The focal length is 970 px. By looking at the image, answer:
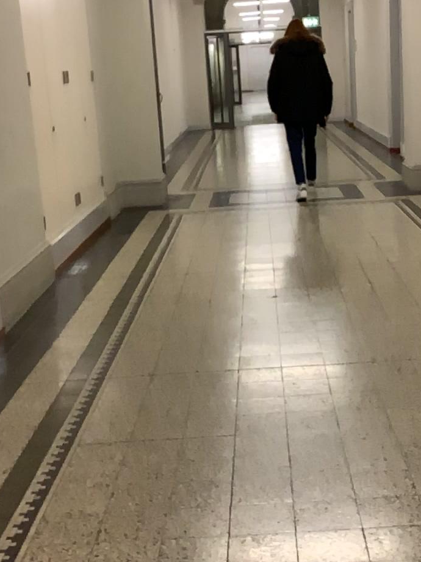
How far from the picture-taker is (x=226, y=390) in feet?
13.8

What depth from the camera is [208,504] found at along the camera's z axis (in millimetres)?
3161

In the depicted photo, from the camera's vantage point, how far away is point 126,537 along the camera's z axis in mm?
2995

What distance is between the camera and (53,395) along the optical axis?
13.8ft

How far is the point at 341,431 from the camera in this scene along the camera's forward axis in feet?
11.9
